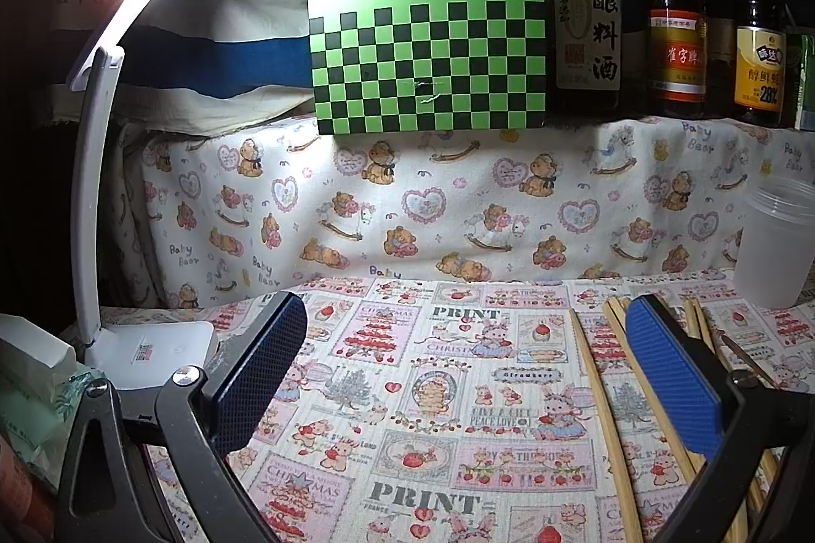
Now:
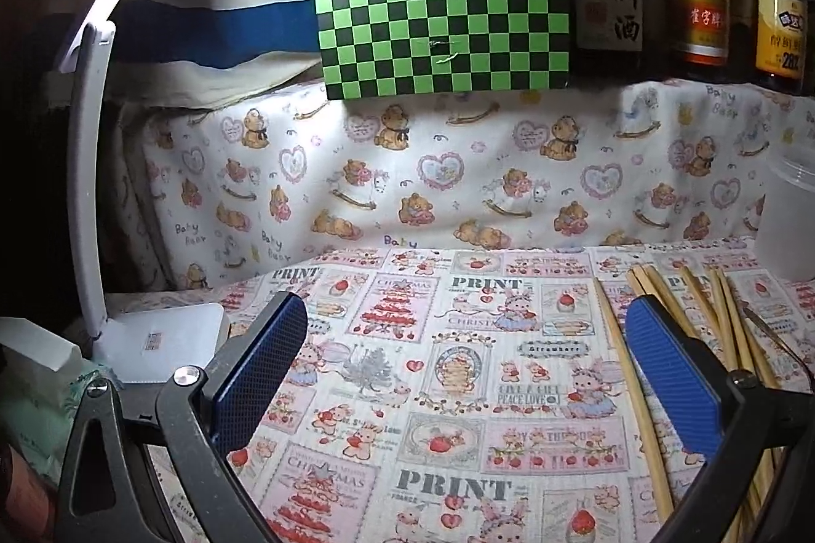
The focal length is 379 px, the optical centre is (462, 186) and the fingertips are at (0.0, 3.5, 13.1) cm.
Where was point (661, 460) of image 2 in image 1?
[629, 481]
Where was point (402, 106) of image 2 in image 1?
[388, 142]
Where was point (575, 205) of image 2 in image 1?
[553, 239]
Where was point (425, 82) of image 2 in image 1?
[410, 120]
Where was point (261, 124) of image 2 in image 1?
[256, 154]
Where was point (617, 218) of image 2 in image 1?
[595, 252]
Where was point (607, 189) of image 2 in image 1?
[584, 224]
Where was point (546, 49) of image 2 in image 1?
[524, 90]
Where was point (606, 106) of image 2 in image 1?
[582, 144]
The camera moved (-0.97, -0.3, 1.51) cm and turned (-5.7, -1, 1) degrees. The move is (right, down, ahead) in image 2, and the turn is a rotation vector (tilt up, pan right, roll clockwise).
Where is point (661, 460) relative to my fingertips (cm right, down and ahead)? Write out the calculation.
In image 1: (629, 481)
Lens distortion: large, but it mostly cancels out here
Without the rotation = (629, 481) rotated by (5.7, 1, -1) degrees = (630, 424)
Shift in y = 424 − 460 = -36 px
Pixels from centre = 424 − 186 = 238 px
Depth = (focal length × move down − pixels from centre × move ahead) ÷ shift = (379 × (-0.3) − 238 × 1.51) ÷ (-36) = (-113.7 − 359.38) ÷ (-36) = -473.08 ÷ (-36) = 13.1 cm
Right of the camera ≈ 9.8 cm
Down from the camera ≈ 13.6 cm
From the fingertips = (right, down, depth) − fingertips = (9.8, 13.6, 13.1) − (0.0, 3.5, 13.1) = (9.8, 10.1, 0.0) cm
Is that point where the fingertips would close? no
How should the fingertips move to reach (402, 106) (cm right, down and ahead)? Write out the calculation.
In image 1: (388, 142)
Lens distortion: small
Without the rotation = (388, 142) rotated by (5.7, 1, -1) degrees = (393, 105)
Shift in x = 393 − 402 = -9 px, too small to triangulate
Depth ≈ 28.4 cm
Right of the camera ≈ -4.6 cm
Down from the camera ≈ -6.2 cm
From the fingertips = (right, down, depth) − fingertips = (-4.6, -6.2, 28.4) − (0.0, 3.5, 13.1) = (-4.6, -9.7, 15.3) cm
Is that point where the fingertips would close? no
